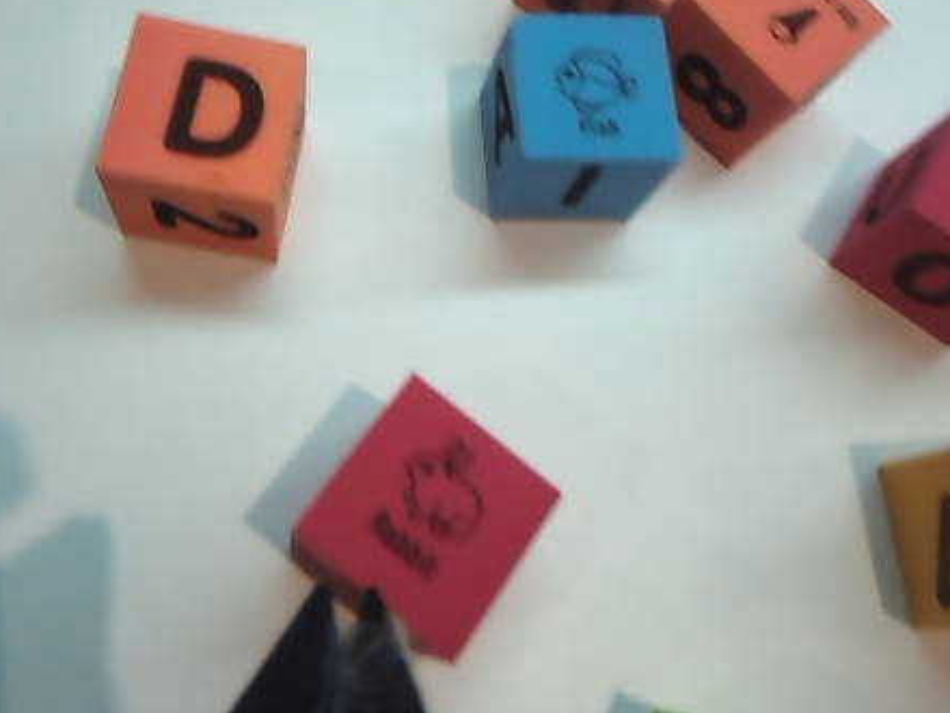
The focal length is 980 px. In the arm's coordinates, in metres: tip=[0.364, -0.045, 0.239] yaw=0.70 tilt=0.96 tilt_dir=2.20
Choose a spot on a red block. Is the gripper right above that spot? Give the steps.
Red block: at (426, 515)
Spot straight below the gripper: (325, 682)
Offset right in the image: about 0.022 m
Offset up in the image: about 0.037 m
Image right, in the arm's axes = (cos(yaw), sin(yaw)) = (cos(0.70), sin(0.70)) = (0.765, 0.644)
Image up, in the arm's axes = (-sin(yaw), cos(yaw)) = (-0.644, 0.765)
Move = offset right * image right + offset up * image up = 0.022 * (0.765, 0.644) + 0.037 * (-0.644, 0.765) = (-0.007, 0.042) m
Target = tip + move = (0.364, -0.045) + (-0.007, 0.042) = (0.357, -0.003) m
Distance to move = sqrt((-0.007)^2 + 0.042^2) = 0.043 m
Lined up (within 0.02 m)? 0.043 >= 0.02, so no
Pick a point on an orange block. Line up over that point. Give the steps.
Orange block: at (201, 135)
Spot straight below the gripper: (325, 682)
Offset right in the image: about -0.046 m
Offset up in the image: about 0.138 m
Image right, in the arm's axes = (cos(yaw), sin(yaw)) = (cos(0.70), sin(0.70)) = (0.765, 0.644)
Image up, in the arm's axes = (-sin(yaw), cos(yaw)) = (-0.644, 0.765)
Move = offset right * image right + offset up * image up = -0.046 * (0.765, 0.644) + 0.138 * (-0.644, 0.765) = (-0.124, 0.076) m
Target = tip + move = (0.364, -0.045) + (-0.124, 0.076) = (0.240, 0.031) m
Distance to move = sqrt((-0.124)^2 + 0.076^2) = 0.145 m
Lined up already (within 0.02 m)? 0.145 >= 0.02, so no
